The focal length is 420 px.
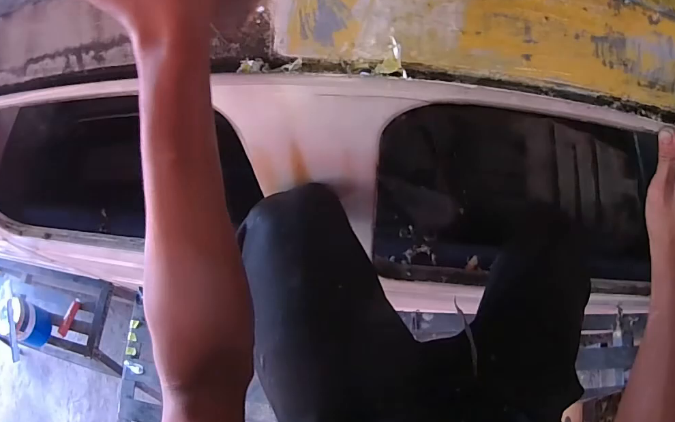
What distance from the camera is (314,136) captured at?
15.38 inches

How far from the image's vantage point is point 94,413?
188.3 centimetres

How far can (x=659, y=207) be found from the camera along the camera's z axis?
0.951 feet

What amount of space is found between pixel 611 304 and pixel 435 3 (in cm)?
88.9

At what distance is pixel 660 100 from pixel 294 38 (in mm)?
311

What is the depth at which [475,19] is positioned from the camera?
27.5 centimetres

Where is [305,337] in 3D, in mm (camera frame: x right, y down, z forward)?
(-32, 125, 401)

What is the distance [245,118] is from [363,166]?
5.12 inches

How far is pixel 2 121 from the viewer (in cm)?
102.6

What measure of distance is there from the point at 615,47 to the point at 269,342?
0.421m

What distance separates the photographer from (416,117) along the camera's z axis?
3.235 ft

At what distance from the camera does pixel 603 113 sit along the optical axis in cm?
28.4

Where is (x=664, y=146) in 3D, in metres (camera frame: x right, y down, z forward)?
(0.283, -0.061, 0.281)

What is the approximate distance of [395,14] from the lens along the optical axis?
0.283m

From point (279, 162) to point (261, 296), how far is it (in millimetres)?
142

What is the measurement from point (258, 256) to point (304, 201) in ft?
0.244

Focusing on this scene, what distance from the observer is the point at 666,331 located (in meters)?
0.292

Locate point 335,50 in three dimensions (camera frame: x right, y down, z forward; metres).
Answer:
(-0.001, -0.121, 0.301)
